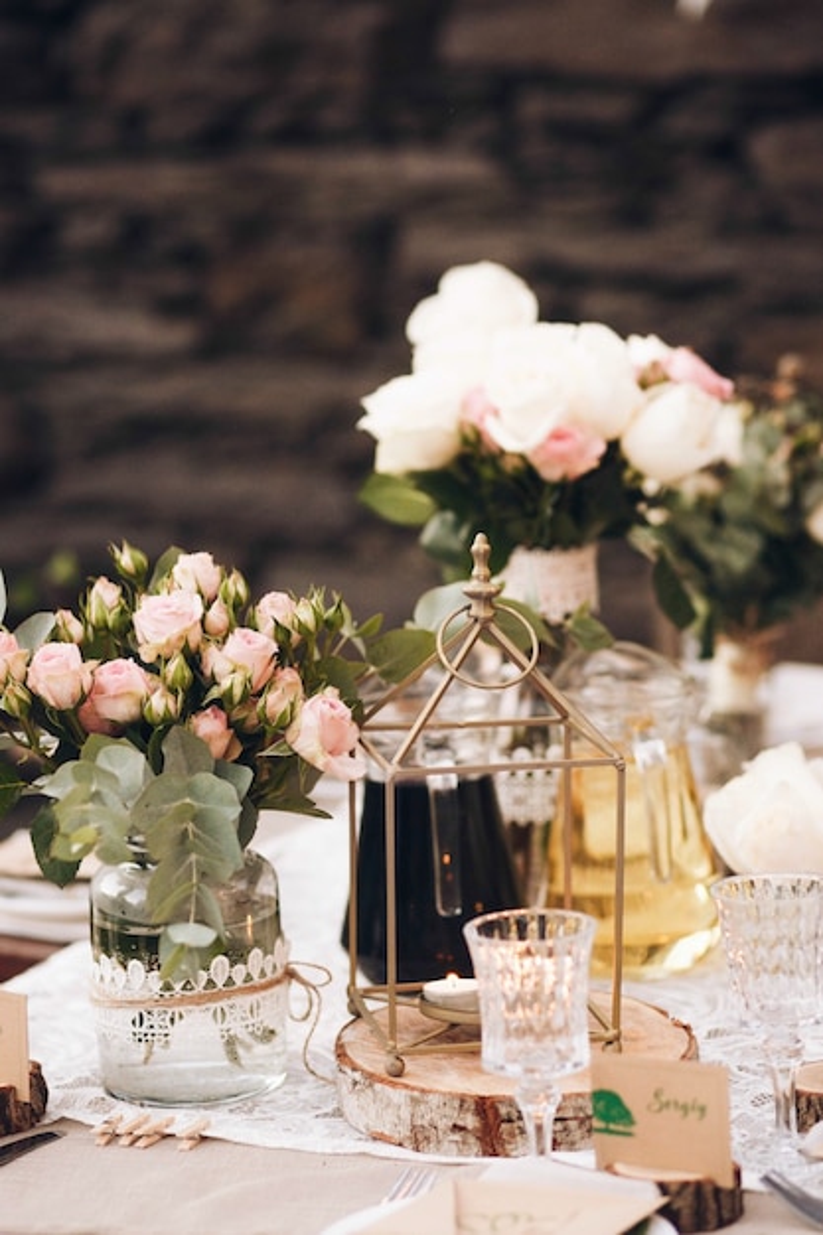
longest dimension the glass carafe with yellow liquid
Round it. Tell me briefly. Answer: around 0.2 metres
What does the wooden tree slice at (466,1089) measure lengthwise? Round it. Tell me briefly. Answer: About 0.2 metres, I think.
Depth-wise, the glass carafe with yellow liquid or the clear glass vase at (198,999): which comes first? Tell me briefly. Answer: I'd say the clear glass vase.
I'd like to know the width of the pink rose bouquet at (533,425). Round it. Tell me briefly. Answer: Close to 0.2 metres.
how wide the clear glass vase at (198,999) is? Round it. Tell me briefly. Answer: 0.1 metres, roughly.
Next: the pink rose bouquet at (533,425) or the wine glass at (533,1005), which is closer to the camera? Tell me briefly. Answer: That's the wine glass.
